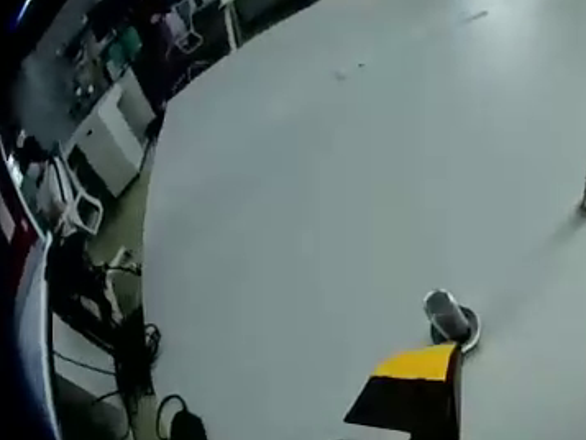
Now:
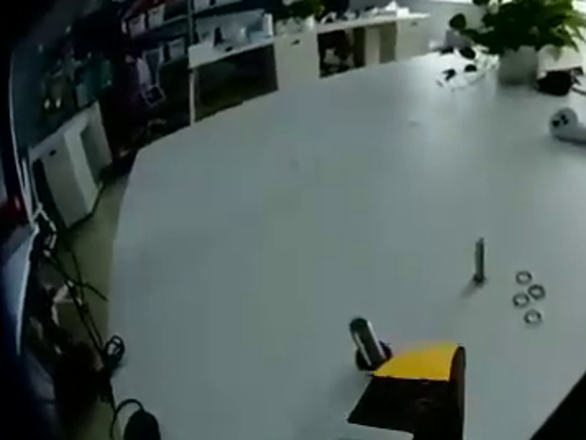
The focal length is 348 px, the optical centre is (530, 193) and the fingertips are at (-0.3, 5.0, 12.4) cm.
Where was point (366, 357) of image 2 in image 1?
[442, 331]
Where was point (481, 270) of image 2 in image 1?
out of view
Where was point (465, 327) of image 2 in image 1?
[571, 277]
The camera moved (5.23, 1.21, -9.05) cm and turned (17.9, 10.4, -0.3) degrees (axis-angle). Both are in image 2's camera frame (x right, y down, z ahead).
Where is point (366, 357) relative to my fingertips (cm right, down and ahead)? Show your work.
Match in image 1: (442, 331)
Lens distortion: too large to triangulate
Depth by eye ~ 25.3 cm
Right of the camera ~ -14.1 cm
Down from the camera ~ 14.1 cm
Offset = (right, down, depth) - fingertips = (-14.1, 14.1, 25.3) - (-0.3, 5.0, 12.4) = (-13.8, 9.1, 12.9) cm
Between the fingers? no
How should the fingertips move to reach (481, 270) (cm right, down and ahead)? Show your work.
Match in image 1: out of view, so can't triangulate
Depth by eye ~ 37.4 cm
Right of the camera = (x - centre x) * depth / focal length = (481 - 530) * 37.4 / 348 = -5.3 cm
Down from the camera = (y - centre y) * depth / focal length = (270 - 193) * 37.4 / 348 = 8.3 cm
Offset = (right, down, depth) - fingertips = (-5.3, 8.3, 37.4) - (-0.3, 5.0, 12.4) = (-5.0, 3.3, 25.0) cm
Between the fingers? no
